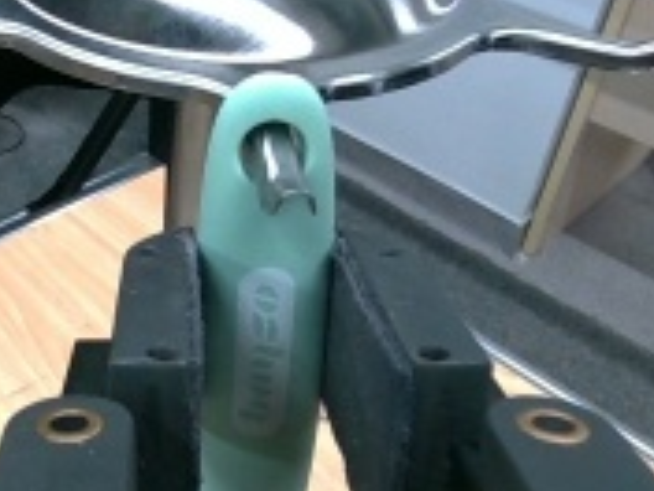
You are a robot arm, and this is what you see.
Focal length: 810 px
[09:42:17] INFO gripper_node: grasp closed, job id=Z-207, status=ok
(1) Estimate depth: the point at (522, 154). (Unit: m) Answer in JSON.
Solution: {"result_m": 1.644}
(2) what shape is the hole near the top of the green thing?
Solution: roughly round
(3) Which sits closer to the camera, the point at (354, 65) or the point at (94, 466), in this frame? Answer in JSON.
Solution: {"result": "point at (94, 466)"}
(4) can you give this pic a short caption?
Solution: gripper holding a mint-green handle
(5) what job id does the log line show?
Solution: the job id is Z-207.
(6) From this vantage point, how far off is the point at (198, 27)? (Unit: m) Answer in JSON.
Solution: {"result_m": 0.104}
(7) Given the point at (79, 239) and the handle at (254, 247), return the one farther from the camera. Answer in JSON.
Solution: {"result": "point at (79, 239)"}
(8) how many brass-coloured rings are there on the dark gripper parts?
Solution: two
